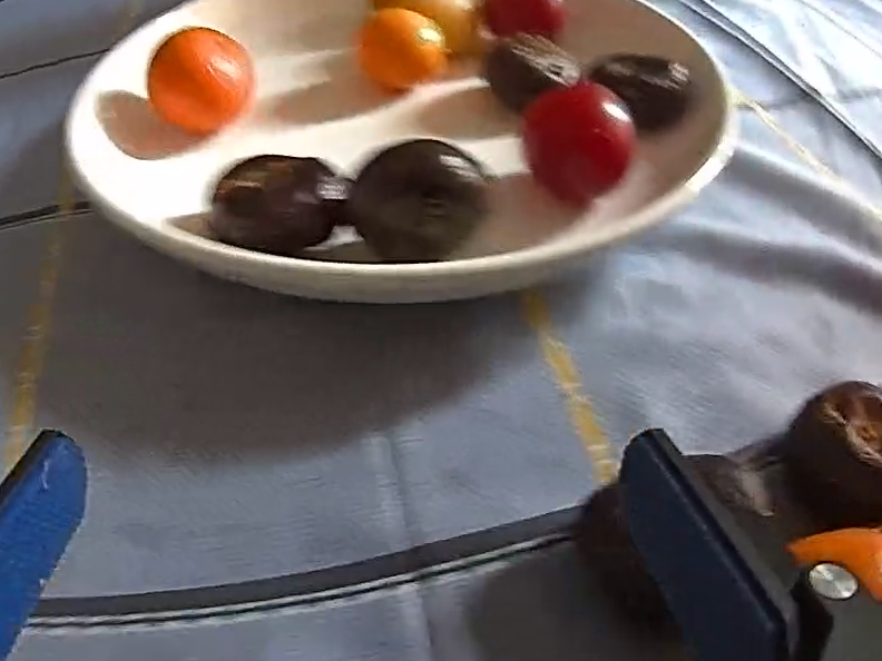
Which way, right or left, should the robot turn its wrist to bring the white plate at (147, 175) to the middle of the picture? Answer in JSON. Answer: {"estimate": "left"}
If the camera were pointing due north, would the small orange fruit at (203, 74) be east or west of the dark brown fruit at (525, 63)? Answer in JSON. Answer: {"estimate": "west"}
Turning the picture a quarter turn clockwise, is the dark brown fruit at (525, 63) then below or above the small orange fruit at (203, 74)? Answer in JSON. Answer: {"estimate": "below"}
